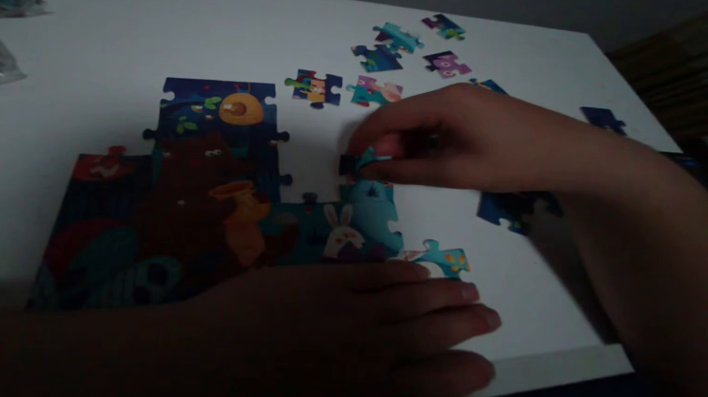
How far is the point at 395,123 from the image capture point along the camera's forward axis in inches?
7.30

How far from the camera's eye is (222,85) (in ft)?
0.682

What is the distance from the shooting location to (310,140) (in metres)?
0.227

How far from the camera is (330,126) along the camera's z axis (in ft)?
0.774

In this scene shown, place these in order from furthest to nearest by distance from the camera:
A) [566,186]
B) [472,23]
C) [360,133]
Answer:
[472,23], [360,133], [566,186]

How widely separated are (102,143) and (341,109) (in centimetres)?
18.7

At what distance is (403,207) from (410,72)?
18.4cm

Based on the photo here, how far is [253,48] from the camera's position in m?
0.226

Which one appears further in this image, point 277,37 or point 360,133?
point 277,37

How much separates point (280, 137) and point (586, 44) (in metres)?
0.482

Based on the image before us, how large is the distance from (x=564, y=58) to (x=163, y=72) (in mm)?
479

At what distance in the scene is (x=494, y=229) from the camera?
0.268 meters

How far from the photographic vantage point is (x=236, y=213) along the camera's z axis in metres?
0.194

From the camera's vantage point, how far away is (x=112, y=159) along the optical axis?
169mm

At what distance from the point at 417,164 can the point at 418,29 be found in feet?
0.856

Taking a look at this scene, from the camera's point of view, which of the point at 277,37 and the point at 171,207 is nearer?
the point at 171,207

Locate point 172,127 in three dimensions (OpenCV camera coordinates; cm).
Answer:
(-13.4, -6.6, 18.7)

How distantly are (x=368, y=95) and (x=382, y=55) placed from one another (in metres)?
0.075

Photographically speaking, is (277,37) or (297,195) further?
(277,37)

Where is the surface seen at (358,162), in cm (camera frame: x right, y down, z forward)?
(0.3, -3.6, 22.7)

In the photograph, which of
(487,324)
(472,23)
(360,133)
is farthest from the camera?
(472,23)

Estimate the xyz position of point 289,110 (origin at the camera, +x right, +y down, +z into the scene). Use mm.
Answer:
(-53, -97, 226)

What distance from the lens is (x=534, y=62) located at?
358mm
